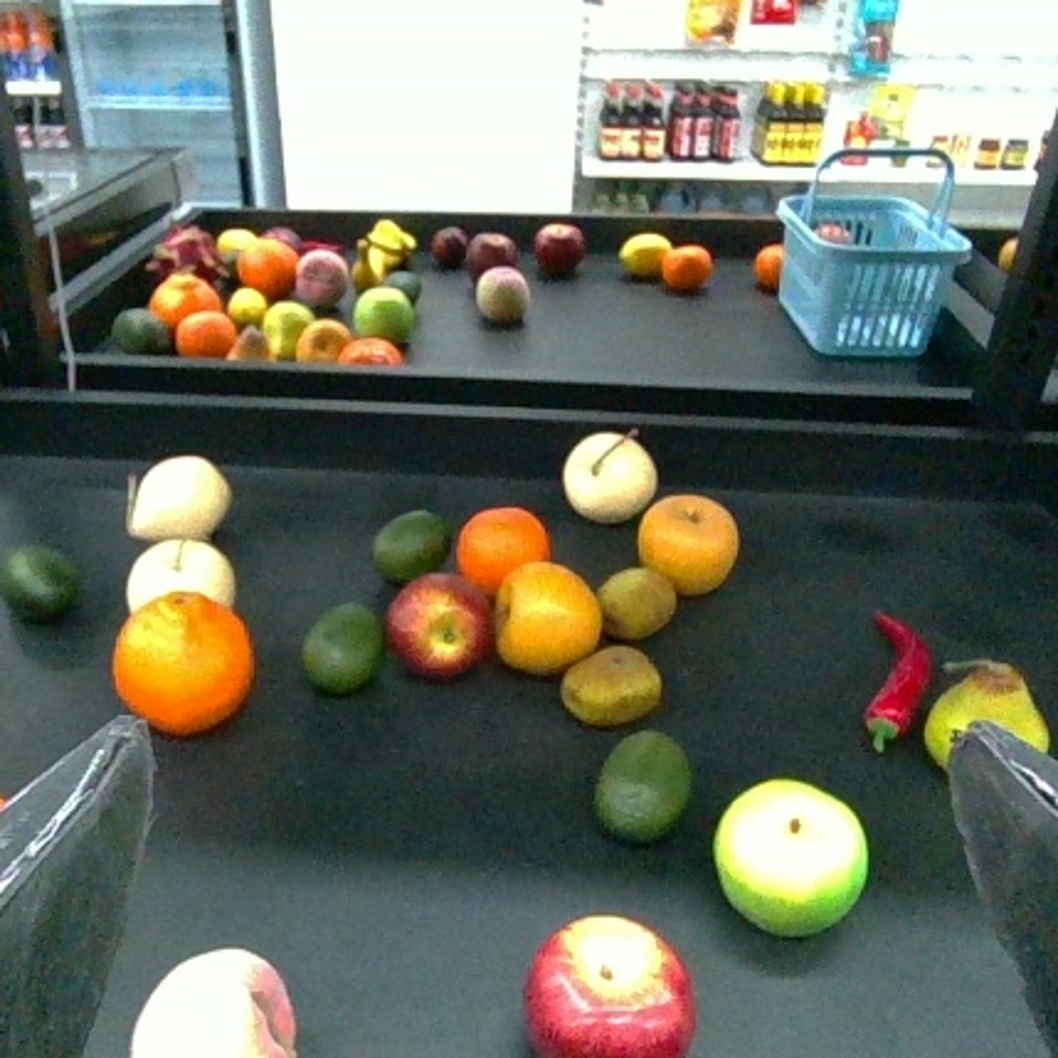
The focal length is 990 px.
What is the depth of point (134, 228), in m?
1.83
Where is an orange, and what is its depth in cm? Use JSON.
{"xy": [188, 664], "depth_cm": 65.9}
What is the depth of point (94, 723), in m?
0.70
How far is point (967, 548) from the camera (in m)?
0.92
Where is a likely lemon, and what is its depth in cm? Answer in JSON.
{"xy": [647, 255], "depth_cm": 180.5}
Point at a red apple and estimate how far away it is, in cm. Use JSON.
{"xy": [612, 1007], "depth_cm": 44.9}
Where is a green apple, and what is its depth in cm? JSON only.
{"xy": [790, 857], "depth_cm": 53.4}
